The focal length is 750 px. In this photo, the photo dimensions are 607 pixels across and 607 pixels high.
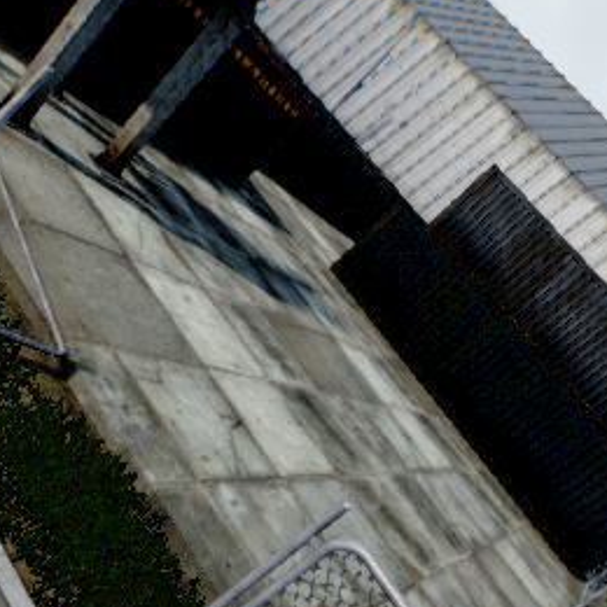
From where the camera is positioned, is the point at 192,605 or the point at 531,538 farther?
the point at 531,538

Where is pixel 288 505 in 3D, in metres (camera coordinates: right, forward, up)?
(-0.19, 8.90, -2.53)

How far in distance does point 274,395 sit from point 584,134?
51.3 m

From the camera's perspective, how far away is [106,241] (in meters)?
10.7

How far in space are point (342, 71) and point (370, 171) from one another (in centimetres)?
2397

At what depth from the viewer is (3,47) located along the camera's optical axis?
45.5 ft

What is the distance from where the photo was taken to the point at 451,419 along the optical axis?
22766 mm

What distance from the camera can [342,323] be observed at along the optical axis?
66.6 feet

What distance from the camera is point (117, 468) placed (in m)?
6.79

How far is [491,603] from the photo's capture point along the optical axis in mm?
12503

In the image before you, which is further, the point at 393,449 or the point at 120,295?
the point at 393,449

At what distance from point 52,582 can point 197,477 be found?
286 centimetres

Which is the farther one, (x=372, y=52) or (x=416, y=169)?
(x=372, y=52)

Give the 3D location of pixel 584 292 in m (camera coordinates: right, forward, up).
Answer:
(8.80, 24.47, 0.05)

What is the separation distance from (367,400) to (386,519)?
4.98 meters

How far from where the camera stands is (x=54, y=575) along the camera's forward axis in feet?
16.6

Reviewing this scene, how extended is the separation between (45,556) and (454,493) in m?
12.6

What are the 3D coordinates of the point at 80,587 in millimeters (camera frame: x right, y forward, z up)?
(-1675, 5226, -2136)

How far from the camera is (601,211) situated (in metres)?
49.4

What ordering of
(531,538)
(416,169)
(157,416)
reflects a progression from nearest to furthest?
(157,416) < (531,538) < (416,169)

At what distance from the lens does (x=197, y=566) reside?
6.44 m

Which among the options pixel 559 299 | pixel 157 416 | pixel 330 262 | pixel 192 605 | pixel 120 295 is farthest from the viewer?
pixel 330 262

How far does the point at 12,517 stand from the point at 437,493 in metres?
11.3
